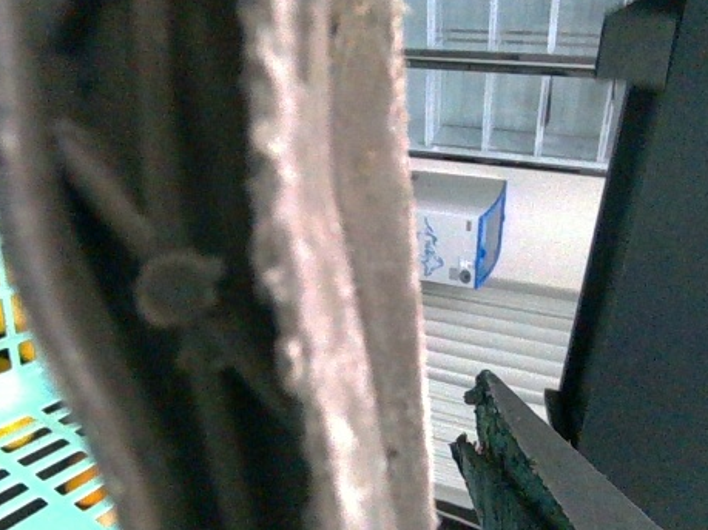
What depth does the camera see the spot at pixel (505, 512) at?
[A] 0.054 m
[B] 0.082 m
B
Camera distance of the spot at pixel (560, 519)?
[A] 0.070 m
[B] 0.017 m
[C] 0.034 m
A
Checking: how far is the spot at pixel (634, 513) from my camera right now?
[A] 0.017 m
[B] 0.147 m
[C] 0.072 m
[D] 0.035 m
C
